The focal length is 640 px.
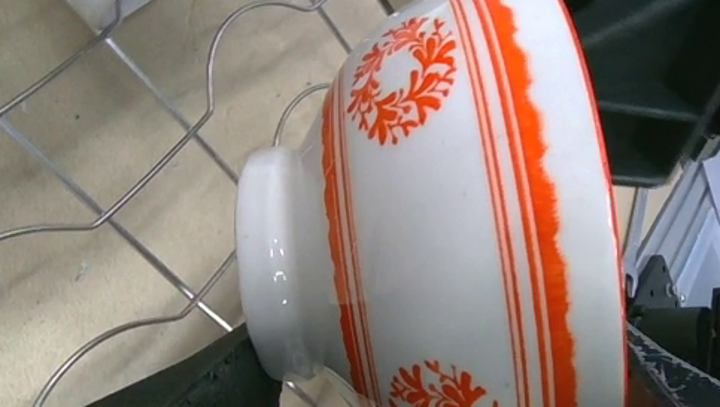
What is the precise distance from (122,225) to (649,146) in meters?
0.189

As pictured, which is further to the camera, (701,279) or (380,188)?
(701,279)

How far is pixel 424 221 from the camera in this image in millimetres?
92

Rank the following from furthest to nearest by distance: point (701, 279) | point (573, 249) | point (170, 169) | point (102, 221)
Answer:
point (701, 279)
point (170, 169)
point (102, 221)
point (573, 249)

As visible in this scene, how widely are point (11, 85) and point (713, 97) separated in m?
0.224

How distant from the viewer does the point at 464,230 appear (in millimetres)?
89

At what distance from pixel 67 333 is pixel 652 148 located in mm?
201

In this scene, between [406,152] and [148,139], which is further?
[148,139]

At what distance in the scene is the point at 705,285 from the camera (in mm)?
663

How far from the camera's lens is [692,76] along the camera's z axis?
0.514ft

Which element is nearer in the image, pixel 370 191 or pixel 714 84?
pixel 370 191

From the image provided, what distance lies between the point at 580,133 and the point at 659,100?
3.63 inches

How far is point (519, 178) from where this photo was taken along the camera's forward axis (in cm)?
8.6

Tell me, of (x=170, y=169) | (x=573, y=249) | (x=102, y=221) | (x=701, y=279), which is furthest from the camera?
(x=701, y=279)

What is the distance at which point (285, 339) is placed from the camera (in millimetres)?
113

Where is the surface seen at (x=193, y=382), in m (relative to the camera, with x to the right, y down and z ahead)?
(-0.023, 0.025, 0.096)

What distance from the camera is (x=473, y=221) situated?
0.289ft

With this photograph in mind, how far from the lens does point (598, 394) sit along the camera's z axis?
0.287 feet

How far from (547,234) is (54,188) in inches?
8.00

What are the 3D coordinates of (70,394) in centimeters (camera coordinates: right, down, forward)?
(-9.6, 6.4, 23.5)

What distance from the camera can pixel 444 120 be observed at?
3.70 inches

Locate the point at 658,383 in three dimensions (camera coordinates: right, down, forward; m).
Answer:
(0.041, 0.025, 0.083)

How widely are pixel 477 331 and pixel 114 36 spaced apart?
8.65 inches
